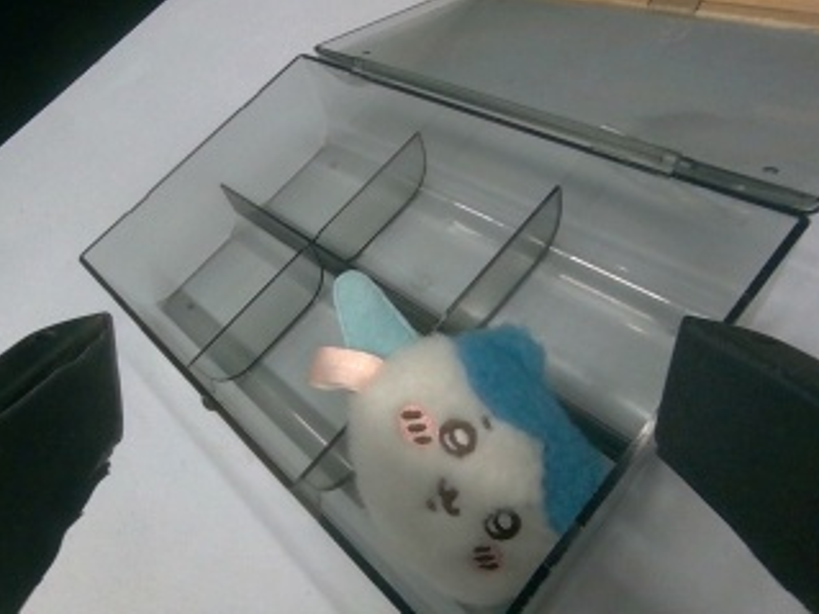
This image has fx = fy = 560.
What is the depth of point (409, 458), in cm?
12.7
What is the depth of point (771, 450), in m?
0.070
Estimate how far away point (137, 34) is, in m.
0.407
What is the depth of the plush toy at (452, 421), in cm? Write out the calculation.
Actual span ≈ 5.1 cm
Edge pixels: (355, 477), (542, 370)
Span in the image = √((542 − 355)² + (477 − 370)²) = 215 px
Distance = focal length × actual span ÷ span in the image = 560 × 5.1 ÷ 215 = 13.3 cm
